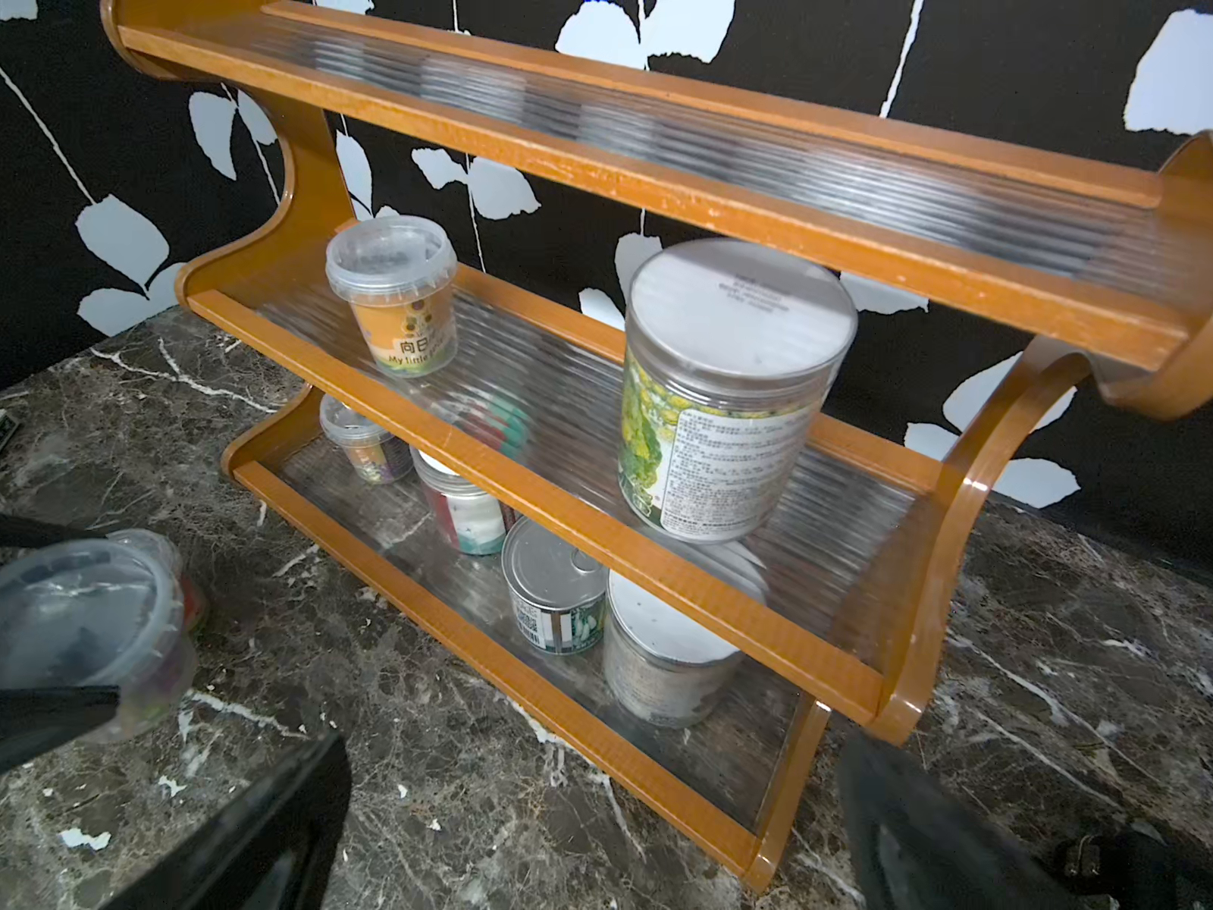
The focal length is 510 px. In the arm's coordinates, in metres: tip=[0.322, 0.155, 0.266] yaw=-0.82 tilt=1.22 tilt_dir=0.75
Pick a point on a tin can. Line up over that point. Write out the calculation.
Tin can: pixel (556, 576)
Where the gripper would land: (581, 907)
Error right in the image: about -0.020 m
Error up in the image: about 0.144 m
Image right, in the arm's axes = (cos(yaw), sin(yaw)) = (cos(-0.82), sin(-0.82)) = (0.682, -0.731)
Image up, in the arm's axes = (-sin(yaw), cos(yaw)) = (0.731, 0.682)
Move = error right * image right + error up * image up = -0.020 * (0.682, -0.731) + 0.144 * (0.731, 0.682) = (0.092, 0.113) m
Goal = tip + move = (0.322, 0.155) + (0.092, 0.113) = (0.414, 0.268) m
Distance to move = sqrt(0.092^2 + 0.113^2) = 0.146 m
Lined up already (within 0.02 m)? 0.146 >= 0.02, so no
